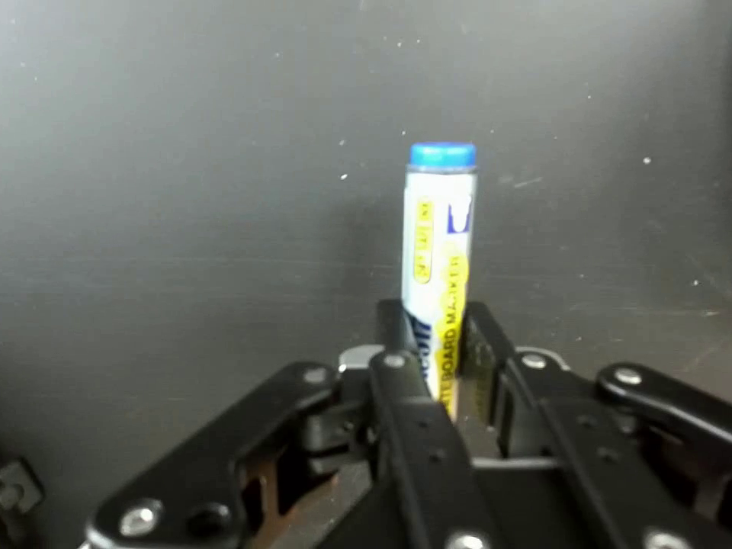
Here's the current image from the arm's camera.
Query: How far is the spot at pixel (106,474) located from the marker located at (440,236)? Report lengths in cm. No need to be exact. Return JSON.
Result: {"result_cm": 20}
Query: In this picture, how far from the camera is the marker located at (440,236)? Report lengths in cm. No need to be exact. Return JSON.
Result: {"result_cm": 15}
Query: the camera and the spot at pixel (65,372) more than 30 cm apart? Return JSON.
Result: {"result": false}
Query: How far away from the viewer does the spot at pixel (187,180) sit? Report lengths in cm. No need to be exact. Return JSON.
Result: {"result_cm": 21}
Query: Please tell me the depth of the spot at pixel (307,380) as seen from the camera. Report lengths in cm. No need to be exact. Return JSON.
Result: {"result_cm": 12}
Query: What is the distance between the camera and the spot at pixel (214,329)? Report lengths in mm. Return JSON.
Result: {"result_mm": 234}
